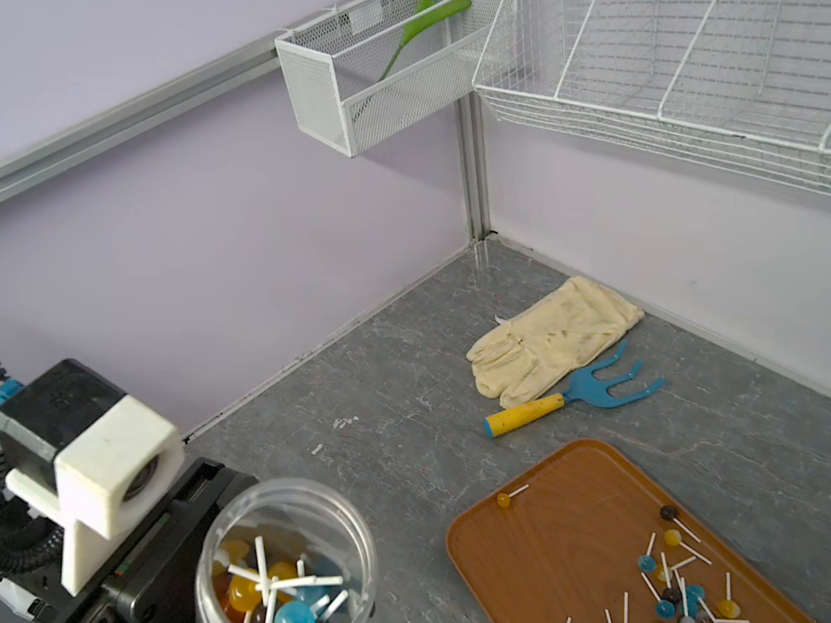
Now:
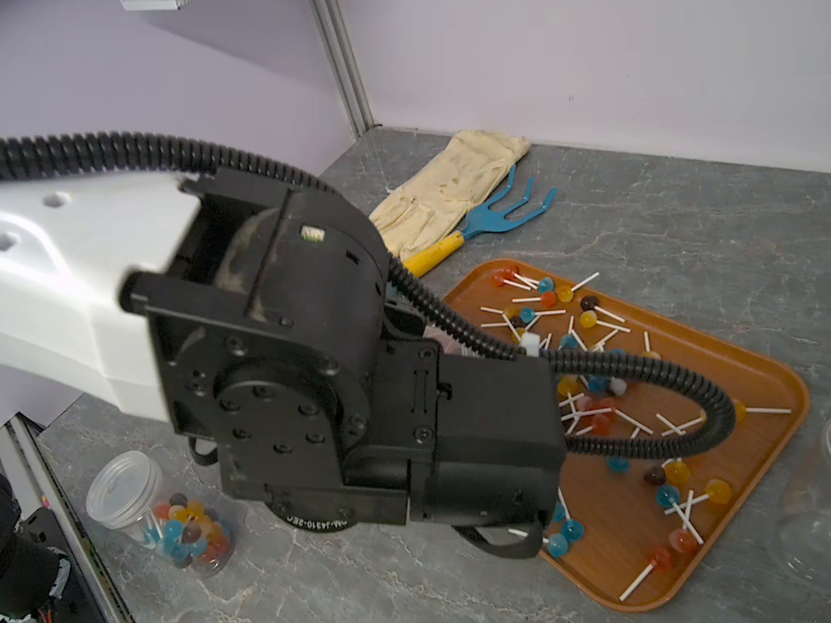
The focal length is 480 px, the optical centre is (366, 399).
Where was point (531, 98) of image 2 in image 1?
[654, 271]
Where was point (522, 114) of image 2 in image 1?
[642, 281]
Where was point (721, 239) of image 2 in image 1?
[820, 490]
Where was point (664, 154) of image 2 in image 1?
[778, 367]
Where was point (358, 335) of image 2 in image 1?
moved
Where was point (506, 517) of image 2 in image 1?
moved
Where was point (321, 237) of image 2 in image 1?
moved
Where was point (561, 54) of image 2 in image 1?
[694, 249]
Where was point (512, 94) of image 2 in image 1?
[636, 261]
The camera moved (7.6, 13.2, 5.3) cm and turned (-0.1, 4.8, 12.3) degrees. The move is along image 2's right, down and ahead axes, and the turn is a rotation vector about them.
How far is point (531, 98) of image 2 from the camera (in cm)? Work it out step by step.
Same point in image 1: (654, 271)
Lens distortion: small, but non-square pixels can throw off triangulation
Depth by eye: about 63.1 cm
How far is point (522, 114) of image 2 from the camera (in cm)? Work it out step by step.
Same point in image 1: (642, 281)
Lens distortion: small, but non-square pixels can throw off triangulation
Depth by eye: about 65.3 cm
